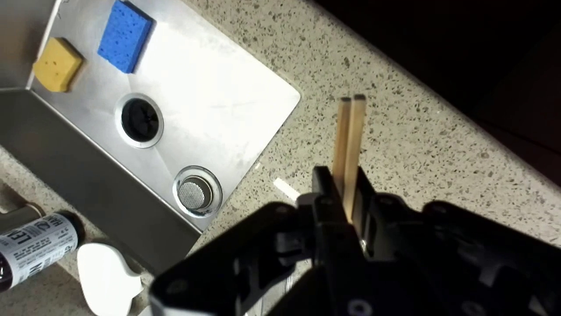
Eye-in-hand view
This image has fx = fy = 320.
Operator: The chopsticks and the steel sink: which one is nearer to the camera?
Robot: the chopsticks
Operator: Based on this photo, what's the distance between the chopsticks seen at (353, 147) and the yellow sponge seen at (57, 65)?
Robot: 71cm
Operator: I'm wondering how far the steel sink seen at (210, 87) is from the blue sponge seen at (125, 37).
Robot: 18cm
